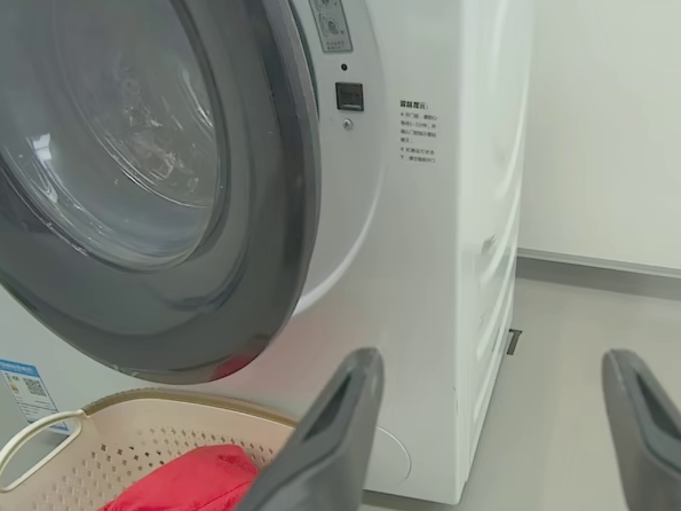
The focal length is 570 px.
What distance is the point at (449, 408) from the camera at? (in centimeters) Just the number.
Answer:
54.8
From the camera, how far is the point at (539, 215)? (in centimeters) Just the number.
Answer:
108.6
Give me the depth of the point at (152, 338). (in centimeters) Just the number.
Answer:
55.1
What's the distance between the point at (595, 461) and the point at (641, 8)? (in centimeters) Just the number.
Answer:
73.2
